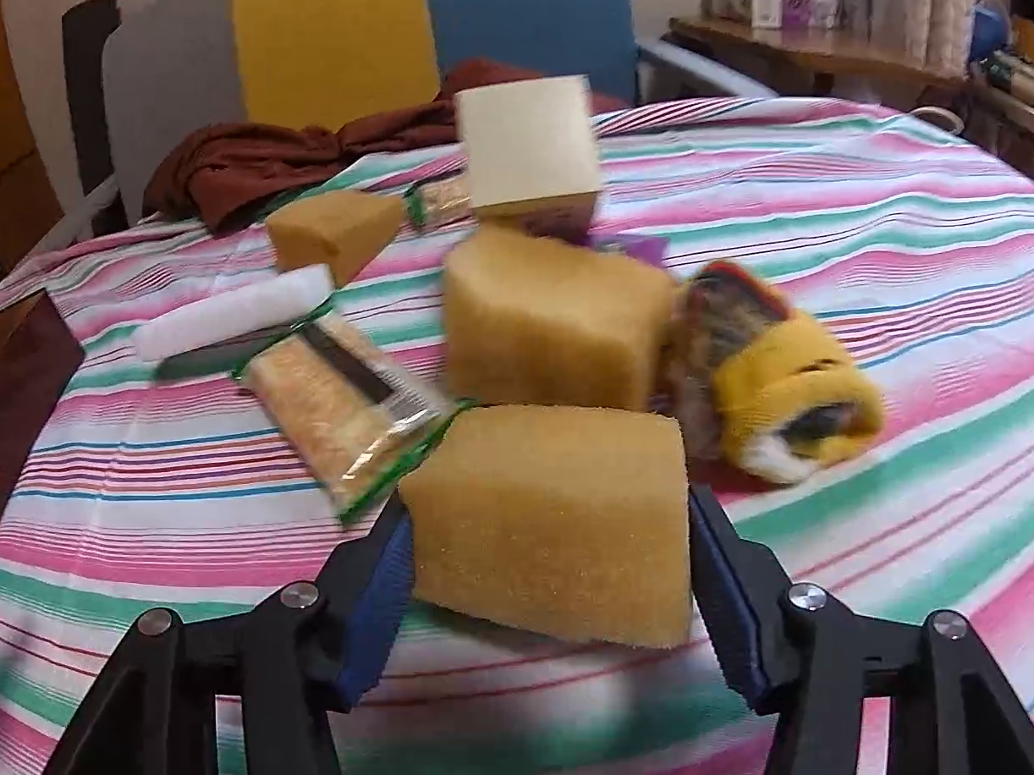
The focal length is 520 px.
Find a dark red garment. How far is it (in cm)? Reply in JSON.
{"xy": [226, 169], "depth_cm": 34.6}
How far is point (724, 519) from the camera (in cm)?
9.5
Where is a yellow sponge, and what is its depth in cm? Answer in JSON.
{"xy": [339, 230], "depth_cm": 25.8}
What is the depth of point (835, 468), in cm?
15.2
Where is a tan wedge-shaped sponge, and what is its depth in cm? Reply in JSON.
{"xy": [551, 521], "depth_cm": 9.4}
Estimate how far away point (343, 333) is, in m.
0.199
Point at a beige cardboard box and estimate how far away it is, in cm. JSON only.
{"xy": [527, 135], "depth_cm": 18.2}
